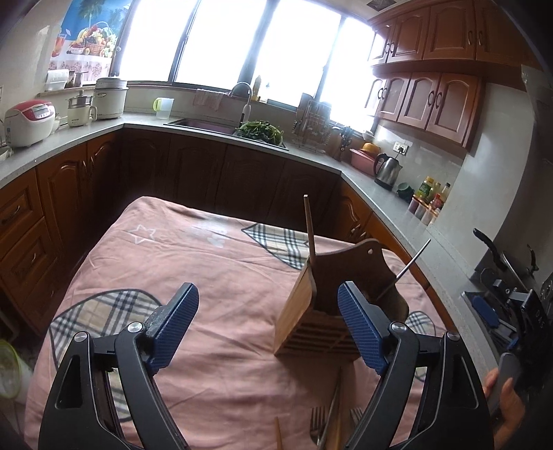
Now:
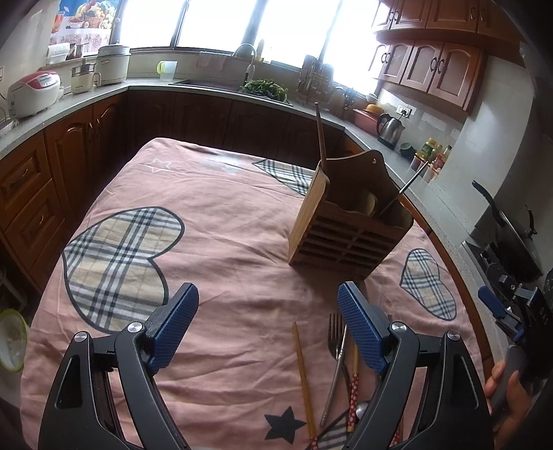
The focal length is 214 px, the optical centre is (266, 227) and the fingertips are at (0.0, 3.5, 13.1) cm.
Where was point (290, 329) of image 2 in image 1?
[271, 422]
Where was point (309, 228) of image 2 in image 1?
[295, 331]
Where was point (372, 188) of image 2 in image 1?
[367, 278]
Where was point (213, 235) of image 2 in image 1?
[195, 326]
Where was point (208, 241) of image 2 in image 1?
[190, 333]
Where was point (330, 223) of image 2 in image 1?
[317, 327]
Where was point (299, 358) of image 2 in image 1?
[279, 447]
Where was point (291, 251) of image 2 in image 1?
[277, 343]
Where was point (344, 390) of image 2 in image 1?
out of view
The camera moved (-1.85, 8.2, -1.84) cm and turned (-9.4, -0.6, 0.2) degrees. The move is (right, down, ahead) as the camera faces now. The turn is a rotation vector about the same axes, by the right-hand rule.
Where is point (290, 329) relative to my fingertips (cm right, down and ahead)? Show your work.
Match in image 1: (271, 422)
Lens distortion: too large to triangulate
Depth by eye ≈ 23.0 cm
Right of the camera ≈ 2.8 cm
Down from the camera ≈ 12.0 cm
From the fingertips = (right, down, depth) − fingertips = (2.8, 12.0, 23.0) − (0.0, 3.5, 13.1) = (2.8, 8.5, 9.9) cm
Would the fingertips close on that exact spot? no
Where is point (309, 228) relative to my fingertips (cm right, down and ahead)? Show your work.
Match in image 1: (295, 331)
Lens distortion: too large to triangulate
Depth by eye ≈ 26.5 cm
Right of the camera = (x − centre x) × depth ÷ focal length = (309 − 266) × 26.5 ÷ 214 = 5.3 cm
Down from the camera = (y − centre y) × depth ÷ focal length = (228 − 227) × 26.5 ÷ 214 = 0.1 cm
From the fingertips = (right, down, depth) − fingertips = (5.3, 0.1, 26.5) − (0.0, 3.5, 13.1) = (5.3, -3.4, 13.4) cm
Would the fingertips close on that exact spot? no
